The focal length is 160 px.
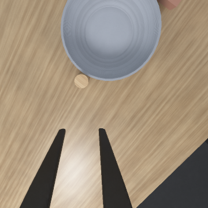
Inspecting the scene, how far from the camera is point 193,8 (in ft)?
0.789

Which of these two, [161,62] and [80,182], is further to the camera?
[80,182]

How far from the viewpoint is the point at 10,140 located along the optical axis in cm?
30.7

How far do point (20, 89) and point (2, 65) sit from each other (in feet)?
0.159

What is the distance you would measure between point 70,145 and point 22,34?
21.5 centimetres

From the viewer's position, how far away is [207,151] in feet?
4.678

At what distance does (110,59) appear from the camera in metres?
0.255

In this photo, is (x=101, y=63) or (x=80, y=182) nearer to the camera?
(x=101, y=63)

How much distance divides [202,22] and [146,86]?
0.393ft

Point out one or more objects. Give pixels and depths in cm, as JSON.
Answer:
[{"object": "bowl", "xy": [110, 36], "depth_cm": 24.5}, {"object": "cylinder", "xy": [81, 80], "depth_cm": 22.9}]

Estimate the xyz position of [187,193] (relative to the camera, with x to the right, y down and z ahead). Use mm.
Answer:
(785, 846, 1581)

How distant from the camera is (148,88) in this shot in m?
0.278

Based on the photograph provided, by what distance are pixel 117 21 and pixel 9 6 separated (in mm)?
164

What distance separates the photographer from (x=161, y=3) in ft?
0.769

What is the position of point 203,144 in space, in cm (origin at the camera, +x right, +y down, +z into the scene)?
(82.4, 33.5, 140.0)

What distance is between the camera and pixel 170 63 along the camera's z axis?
26.5cm

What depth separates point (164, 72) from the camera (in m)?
0.270

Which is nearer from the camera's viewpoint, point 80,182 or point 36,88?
point 36,88
